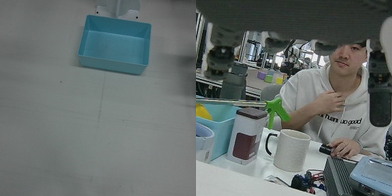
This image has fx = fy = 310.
Operator: Give the depth of the mug @ (291, 150) relative to the camera. (in centimetres) Format: JSON
Robot: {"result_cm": 78.9}
Operator: Distance between the point at (247, 154) and the mug @ (291, 150) please
(in centimetres) Format: JSON
Robot: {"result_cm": 11.2}
Operator: What is the Euclidean distance between the point at (216, 128) and the point at (330, 162)? (in centimetres) Format: JSON
Robot: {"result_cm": 28.8}
Operator: How far into the scene is the point at (248, 129), counting from the camera? (in centimetres) Format: JSON
Robot: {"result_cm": 74.6}
Operator: Checking: how far is the point at (218, 63) from the point at (391, 42)? (in centimetres) Format: JSON
Robot: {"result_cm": 11.6}
